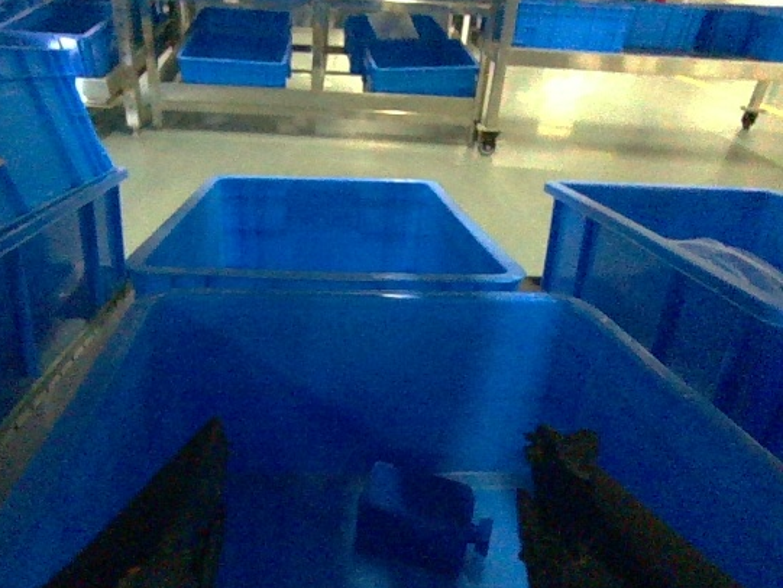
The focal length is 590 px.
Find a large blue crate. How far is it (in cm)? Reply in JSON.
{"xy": [248, 233], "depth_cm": 86.0}
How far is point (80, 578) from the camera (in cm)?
6.6
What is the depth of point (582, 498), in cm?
8.0
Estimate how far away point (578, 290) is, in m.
0.755
